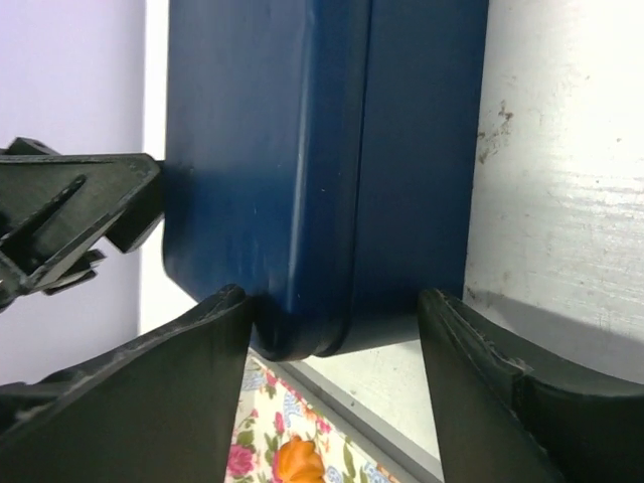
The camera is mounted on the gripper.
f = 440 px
Q: Please report the distance between the lens and pixel 506,325. Reply in plain English.
A: The estimated depth of pixel 506,325 from the camera is 14.9 centimeters.
Q: Next, the distance between pixel 513,327 and pixel 545,372. Reply in plain English.
A: Taking depth into account, pixel 513,327 and pixel 545,372 are 7.9 centimeters apart.
Q: How far are pixel 506,325 and pixel 387,261 from each other? Reply in plain English.
A: Going straight from pixel 506,325 to pixel 387,261 covers 5.1 centimeters.
Q: Which is closest to the camera between pixel 545,372 and pixel 492,88? Reply in plain English.
A: Checking pixel 545,372 against pixel 492,88, the one with less depth is pixel 545,372.
Q: How far back from the lens is pixel 605,330? Reply in plain English.
A: The distance between the camera and pixel 605,330 comes out to 12.2 centimeters.
Q: Taking 6 centimeters as the threshold, is pixel 340,67 beyond it from the camera?
A: yep
